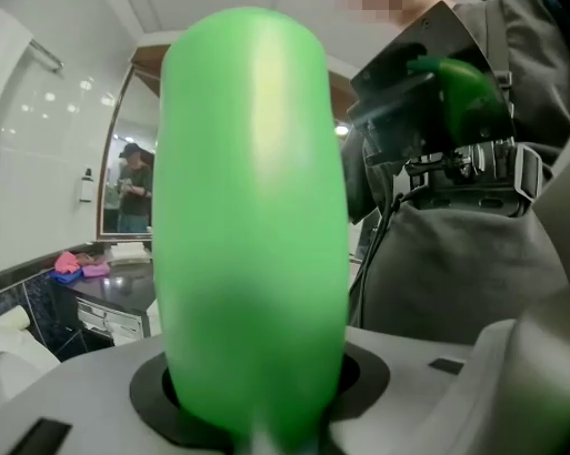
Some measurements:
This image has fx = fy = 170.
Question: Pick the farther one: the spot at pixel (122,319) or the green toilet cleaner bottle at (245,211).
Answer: spot at pixel (122,319)

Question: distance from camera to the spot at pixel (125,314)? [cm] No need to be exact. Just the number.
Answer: 38

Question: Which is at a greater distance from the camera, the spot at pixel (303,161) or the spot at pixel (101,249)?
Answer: spot at pixel (101,249)

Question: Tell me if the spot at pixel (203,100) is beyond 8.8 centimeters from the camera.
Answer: No.

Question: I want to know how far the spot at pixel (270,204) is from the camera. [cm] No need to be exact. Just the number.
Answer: 4

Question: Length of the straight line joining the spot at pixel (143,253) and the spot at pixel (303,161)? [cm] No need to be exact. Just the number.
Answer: 106

